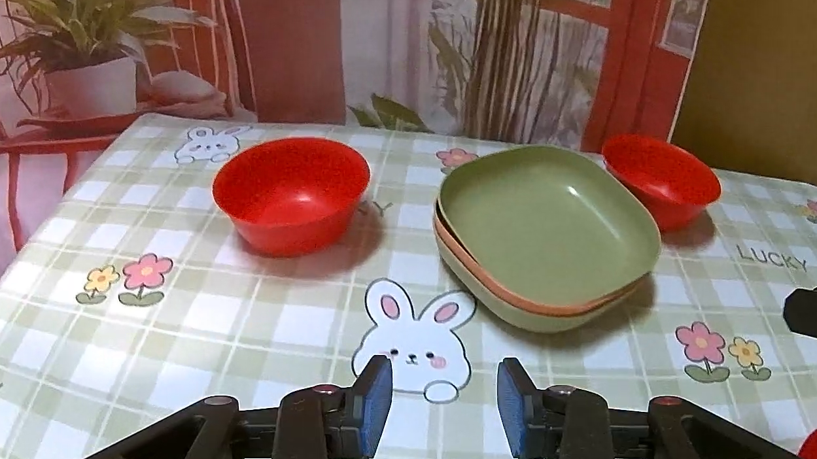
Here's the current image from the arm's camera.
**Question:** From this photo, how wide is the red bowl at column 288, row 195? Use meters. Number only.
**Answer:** 0.105

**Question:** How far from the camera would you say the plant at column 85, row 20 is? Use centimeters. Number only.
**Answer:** 39.8

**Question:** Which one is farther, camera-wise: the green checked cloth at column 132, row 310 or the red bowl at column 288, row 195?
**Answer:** red bowl

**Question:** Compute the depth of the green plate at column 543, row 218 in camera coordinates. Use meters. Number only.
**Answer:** 0.347

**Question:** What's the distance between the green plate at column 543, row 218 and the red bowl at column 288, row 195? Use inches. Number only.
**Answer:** 7.7

